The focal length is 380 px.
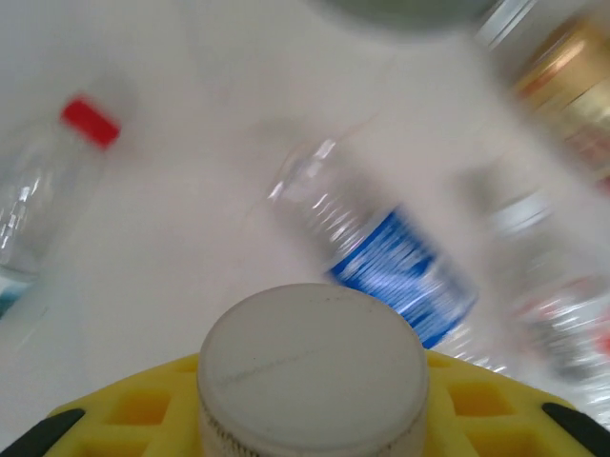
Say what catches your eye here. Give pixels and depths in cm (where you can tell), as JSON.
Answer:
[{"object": "red-capped clear bottle", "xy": [57, 181]}, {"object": "blue-labelled bottle", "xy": [405, 276], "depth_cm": 22.0}]

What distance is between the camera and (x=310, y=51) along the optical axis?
282mm

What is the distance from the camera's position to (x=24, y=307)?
0.795 feet

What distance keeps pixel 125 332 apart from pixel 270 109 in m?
0.185

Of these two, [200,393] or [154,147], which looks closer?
[200,393]

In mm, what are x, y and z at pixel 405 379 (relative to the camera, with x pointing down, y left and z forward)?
(25, -16, 61)

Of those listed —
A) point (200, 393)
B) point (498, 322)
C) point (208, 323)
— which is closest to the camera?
point (200, 393)

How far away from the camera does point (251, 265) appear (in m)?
0.262

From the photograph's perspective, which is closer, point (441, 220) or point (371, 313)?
point (371, 313)

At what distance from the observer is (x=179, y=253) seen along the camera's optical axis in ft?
0.844

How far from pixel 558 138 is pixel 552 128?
0.011m

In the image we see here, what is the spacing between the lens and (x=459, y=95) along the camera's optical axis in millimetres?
293

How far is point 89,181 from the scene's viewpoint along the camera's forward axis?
0.254 meters

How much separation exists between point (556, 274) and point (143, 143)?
325 millimetres

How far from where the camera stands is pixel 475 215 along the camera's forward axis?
0.938ft

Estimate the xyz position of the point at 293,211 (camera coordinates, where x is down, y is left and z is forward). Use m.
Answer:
(-0.011, 0.009, 0.269)

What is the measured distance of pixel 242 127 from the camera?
27.0 centimetres
